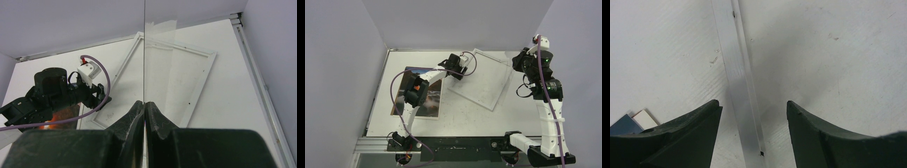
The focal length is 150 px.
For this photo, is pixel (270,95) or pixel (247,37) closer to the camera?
pixel (270,95)
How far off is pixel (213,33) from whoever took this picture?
611 mm
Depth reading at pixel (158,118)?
94 mm
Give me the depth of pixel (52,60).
778 mm
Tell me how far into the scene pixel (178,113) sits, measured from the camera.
524 mm
